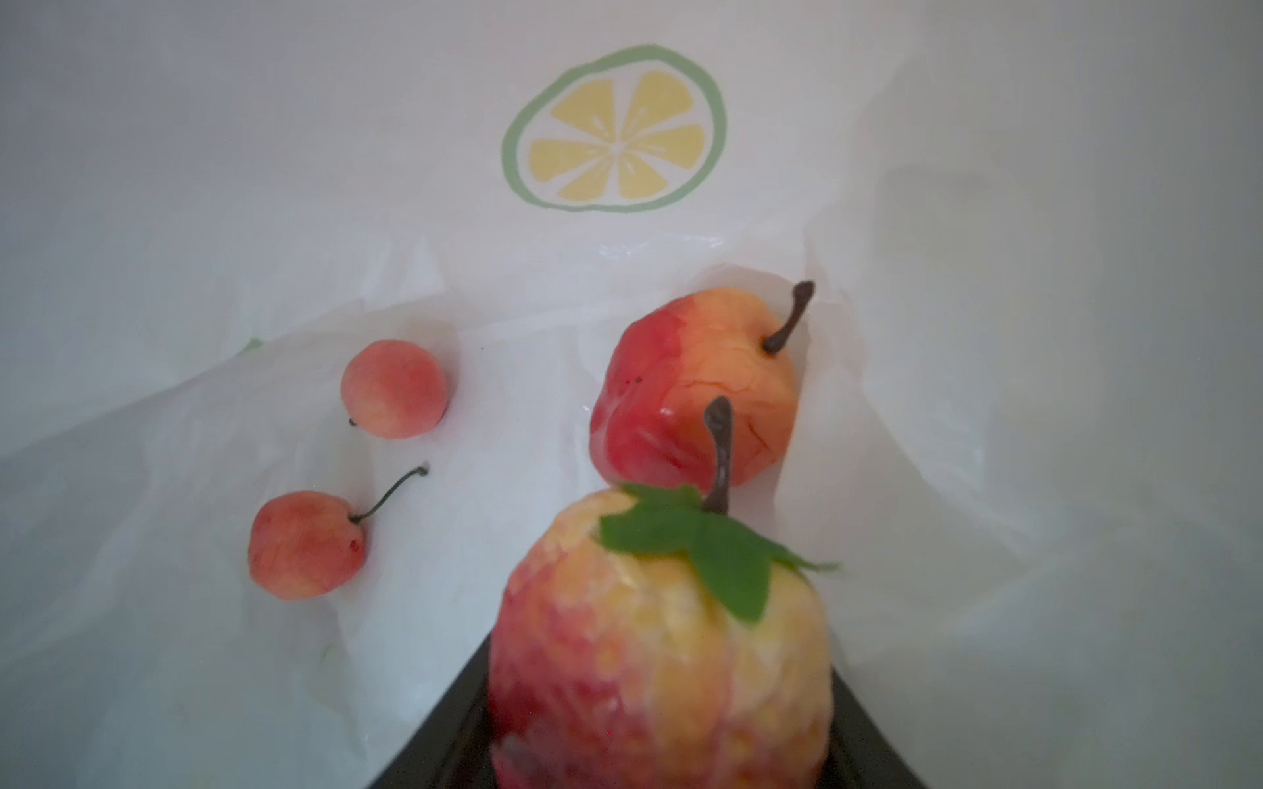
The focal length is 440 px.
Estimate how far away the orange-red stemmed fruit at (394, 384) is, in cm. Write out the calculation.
Real size ≈ 4.0 cm
Edges: (394, 340), (394, 438)
Size in pixels = 438 − 340 = 98 px
Depth = focal length × real size ÷ size in pixels = 440 × 4.0 ÷ 98 = 18.0 cm
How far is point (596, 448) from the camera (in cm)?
14.9
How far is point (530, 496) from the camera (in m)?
0.17
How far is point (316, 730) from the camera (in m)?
0.18
